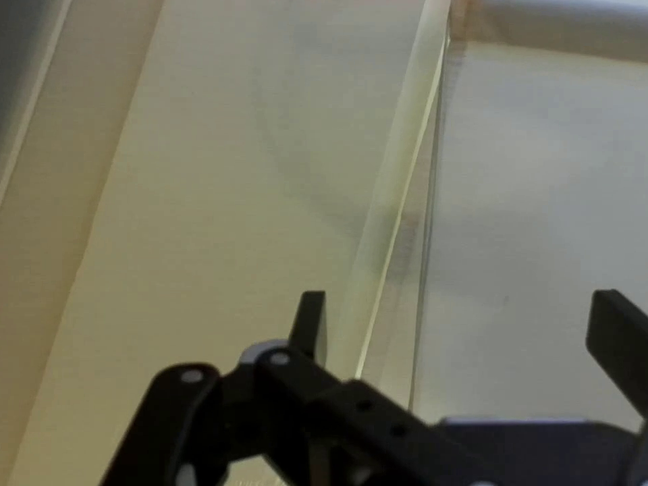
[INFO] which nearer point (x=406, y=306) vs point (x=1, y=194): point (x=406, y=306)
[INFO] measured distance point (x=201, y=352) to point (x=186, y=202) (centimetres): 8
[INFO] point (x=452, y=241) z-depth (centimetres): 23
